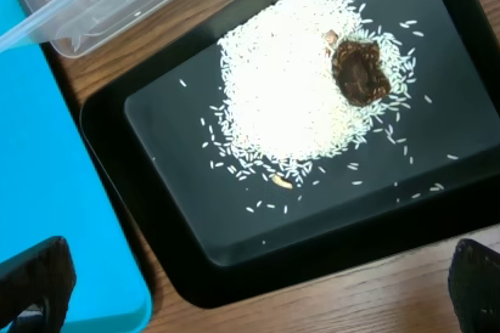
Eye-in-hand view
What forward advance puts the fingertips level with the black tray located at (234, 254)? Use millimeters.
181
right of the claw: the black tray?
No.
